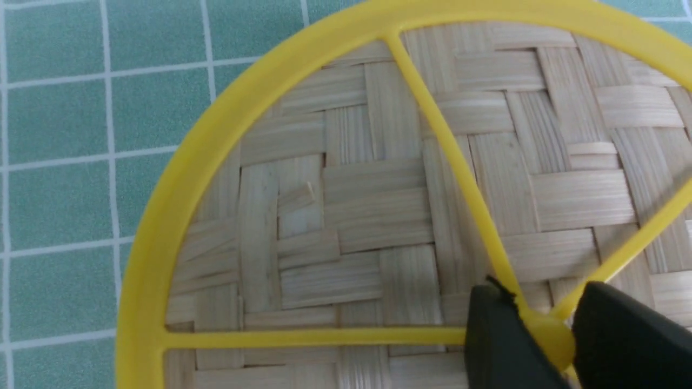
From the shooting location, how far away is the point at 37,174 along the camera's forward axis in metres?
0.214

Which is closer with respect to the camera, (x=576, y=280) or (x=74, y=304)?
(x=576, y=280)

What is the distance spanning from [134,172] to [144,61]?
0.052 meters

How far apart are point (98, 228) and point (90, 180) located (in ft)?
0.071

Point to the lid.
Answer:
(346, 216)

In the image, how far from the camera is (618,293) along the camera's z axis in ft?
0.345

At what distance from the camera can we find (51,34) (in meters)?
0.225

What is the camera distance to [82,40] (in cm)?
22.5

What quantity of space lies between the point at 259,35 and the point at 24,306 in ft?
0.503

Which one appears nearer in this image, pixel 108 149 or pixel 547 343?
pixel 547 343

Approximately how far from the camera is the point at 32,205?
8.34 inches

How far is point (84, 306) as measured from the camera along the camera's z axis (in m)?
0.203

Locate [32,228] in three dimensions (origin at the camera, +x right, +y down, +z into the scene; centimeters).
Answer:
(-13.6, 1.2, 21.0)

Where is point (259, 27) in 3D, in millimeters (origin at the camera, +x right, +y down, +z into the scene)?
(-41, -80, 225)

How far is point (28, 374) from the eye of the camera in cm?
19.6

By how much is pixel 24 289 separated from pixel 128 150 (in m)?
0.072

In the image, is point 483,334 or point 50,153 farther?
point 50,153

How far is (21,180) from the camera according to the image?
214 mm
